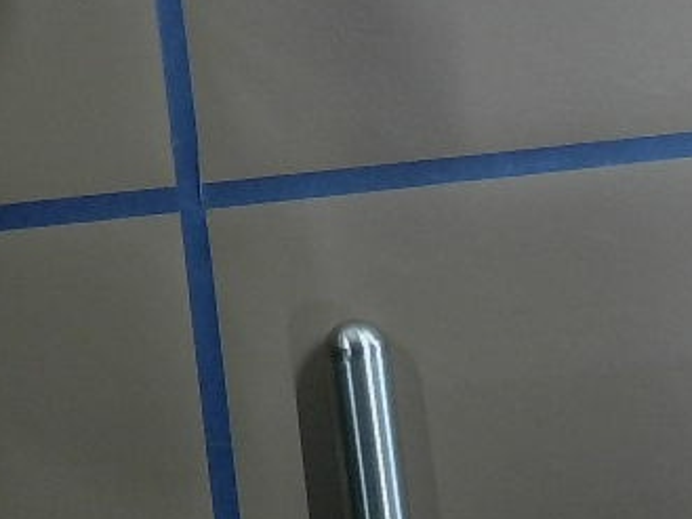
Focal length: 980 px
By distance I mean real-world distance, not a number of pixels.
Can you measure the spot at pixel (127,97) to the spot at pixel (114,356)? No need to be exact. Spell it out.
ten centimetres
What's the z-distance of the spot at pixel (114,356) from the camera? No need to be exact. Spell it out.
thirty-seven centimetres
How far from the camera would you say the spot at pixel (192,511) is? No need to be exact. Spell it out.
thirty-seven centimetres
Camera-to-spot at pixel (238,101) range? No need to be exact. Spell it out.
thirty-seven centimetres
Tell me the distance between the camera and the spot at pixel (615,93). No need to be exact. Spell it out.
thirty-seven centimetres
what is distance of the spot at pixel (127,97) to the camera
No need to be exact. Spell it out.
thirty-seven centimetres
